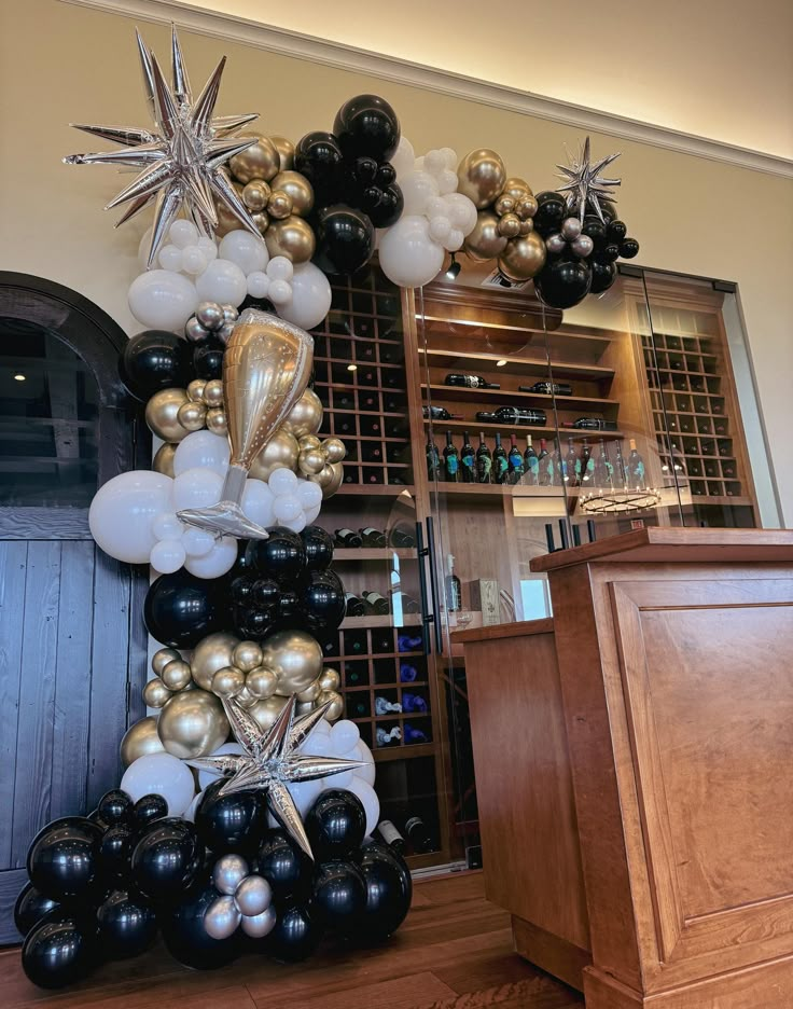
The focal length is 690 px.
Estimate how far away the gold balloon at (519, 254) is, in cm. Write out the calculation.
Edge pixels: (540, 236), (506, 278)
Actual size ≈ 20.7 cm
Apparent size = √((540 − 506)² + (278 − 236)²) = 54 px
Depth = focal length × actual size ÷ apparent size = 690 × 20.7 ÷ 54 = 264.5 cm
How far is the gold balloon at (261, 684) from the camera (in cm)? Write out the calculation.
Edge pixels: (261, 665), (261, 699)
Actual size ≈ 9.2 cm
Apparent size = 699 − 665 = 34 px
Depth = focal length × actual size ÷ apparent size = 690 × 9.2 ÷ 34 = 186.7 cm
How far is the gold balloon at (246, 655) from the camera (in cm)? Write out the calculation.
Edge pixels: (245, 641), (246, 673)
Actual size ≈ 9.0 cm
Apparent size = √((246 − 245)² + (673 − 641)²) = 32 px
Depth = focal length × actual size ÷ apparent size = 690 × 9.0 ÷ 32 = 194.1 cm
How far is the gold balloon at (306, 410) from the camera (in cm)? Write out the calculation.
Edge pixels: (318, 397), (293, 435)
Actual size ≈ 14.8 cm
Apparent size = √((318 − 293)² + (435 − 397)²) = 45 px
Depth = focal length × actual size ÷ apparent size = 690 × 14.8 ÷ 45 = 226.9 cm
